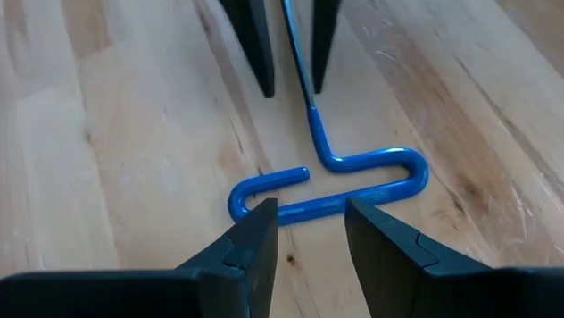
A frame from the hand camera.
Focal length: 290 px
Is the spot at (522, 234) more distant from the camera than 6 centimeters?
yes

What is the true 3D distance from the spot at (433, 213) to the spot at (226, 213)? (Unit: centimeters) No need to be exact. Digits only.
11

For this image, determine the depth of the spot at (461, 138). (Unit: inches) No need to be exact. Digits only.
6

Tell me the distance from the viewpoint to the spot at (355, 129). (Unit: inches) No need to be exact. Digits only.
6

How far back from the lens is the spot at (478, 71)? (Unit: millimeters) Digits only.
165

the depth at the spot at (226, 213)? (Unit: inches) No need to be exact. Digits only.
6

